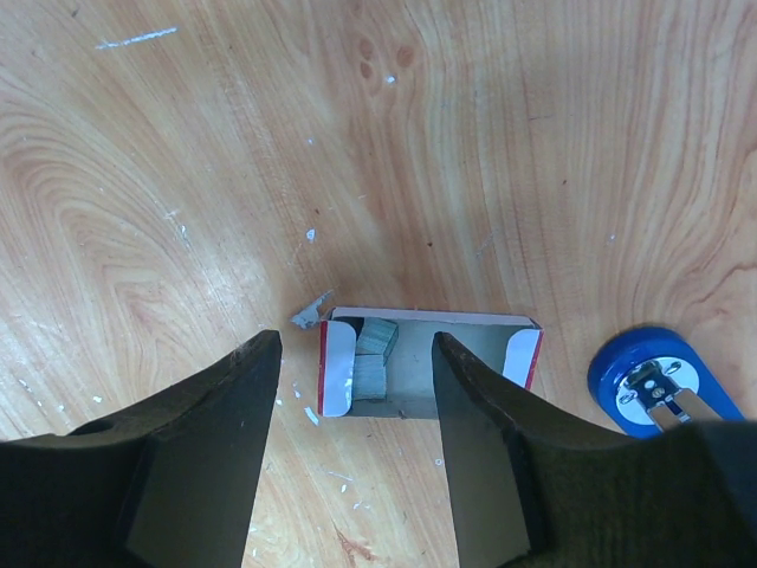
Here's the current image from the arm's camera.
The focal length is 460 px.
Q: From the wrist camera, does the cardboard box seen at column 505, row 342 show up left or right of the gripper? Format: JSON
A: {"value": "right"}
